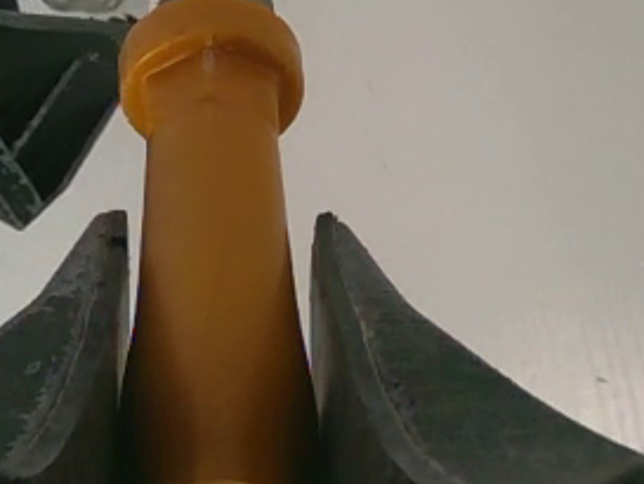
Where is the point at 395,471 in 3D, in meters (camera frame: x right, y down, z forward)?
(0.005, 0.015, 0.070)

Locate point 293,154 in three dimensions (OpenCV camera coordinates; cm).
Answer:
(-1.0, -3.0, 34.7)

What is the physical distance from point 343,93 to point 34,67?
3.87 inches

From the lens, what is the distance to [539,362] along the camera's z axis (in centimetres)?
30.6

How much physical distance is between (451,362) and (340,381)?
11mm

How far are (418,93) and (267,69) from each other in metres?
0.167

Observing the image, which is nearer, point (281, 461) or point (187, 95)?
point (281, 461)

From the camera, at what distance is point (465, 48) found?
29.3 cm

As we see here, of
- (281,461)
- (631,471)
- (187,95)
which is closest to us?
(631,471)

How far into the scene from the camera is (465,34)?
291 mm

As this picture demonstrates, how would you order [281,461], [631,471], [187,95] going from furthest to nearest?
[187,95] → [281,461] → [631,471]

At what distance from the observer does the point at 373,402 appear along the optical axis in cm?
8.6

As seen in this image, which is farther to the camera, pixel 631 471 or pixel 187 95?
pixel 187 95

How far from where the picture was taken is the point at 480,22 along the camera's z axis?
0.287 meters

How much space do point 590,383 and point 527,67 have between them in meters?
0.090

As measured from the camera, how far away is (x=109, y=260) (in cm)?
12.1

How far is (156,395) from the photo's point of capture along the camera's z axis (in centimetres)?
10.7

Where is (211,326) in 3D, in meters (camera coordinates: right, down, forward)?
(-0.012, 0.009, 0.112)

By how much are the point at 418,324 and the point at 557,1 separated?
0.619ft

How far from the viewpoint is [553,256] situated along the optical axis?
0.293m

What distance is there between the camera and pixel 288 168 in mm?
350
